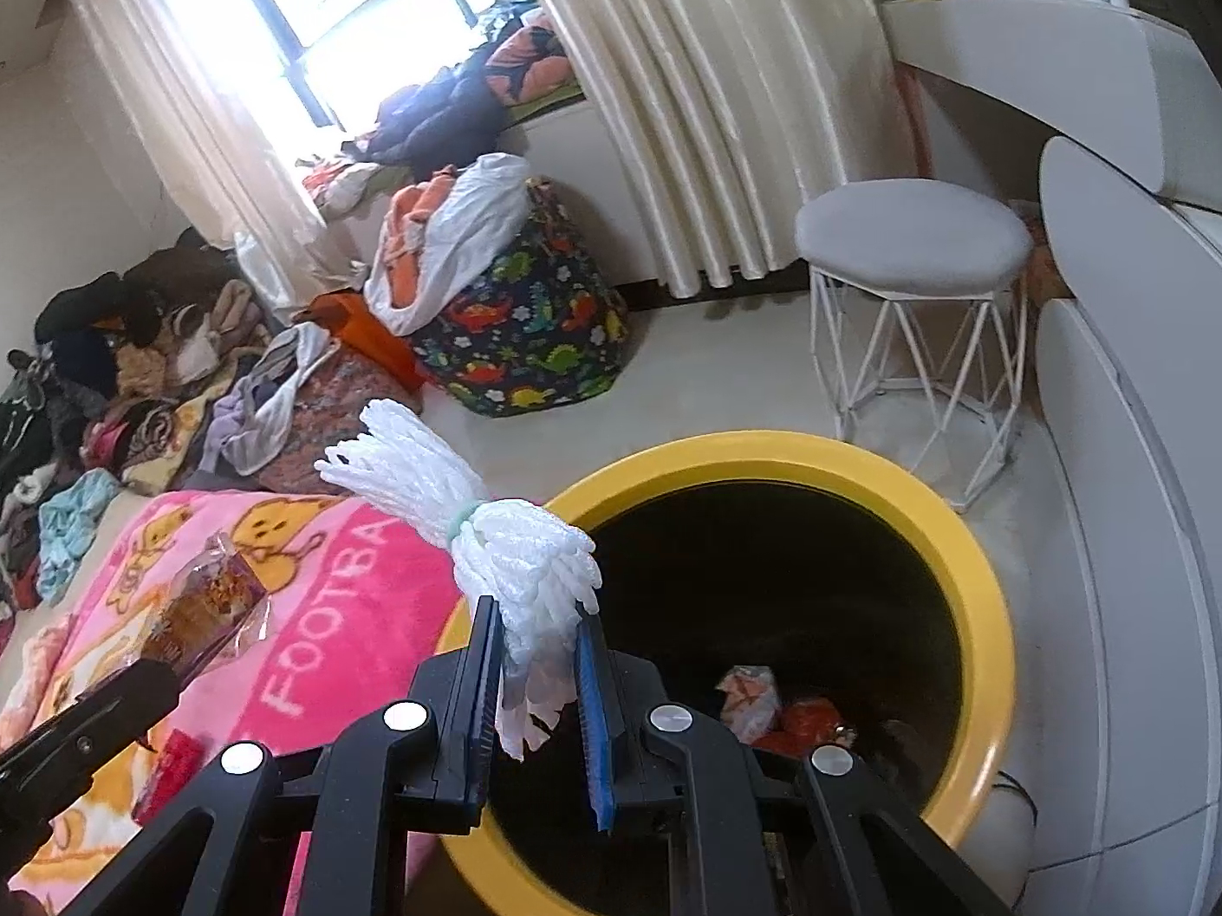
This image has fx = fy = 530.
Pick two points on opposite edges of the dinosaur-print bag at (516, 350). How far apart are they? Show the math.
True span ≈ 50.1 cm
Endpoints: (471, 410), (590, 256)
Span in pixels = sqrt((590 - 471)^2 + (410 - 256)^2) = 195 px
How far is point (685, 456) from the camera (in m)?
0.295
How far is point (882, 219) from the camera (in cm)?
53.0
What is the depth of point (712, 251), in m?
1.111
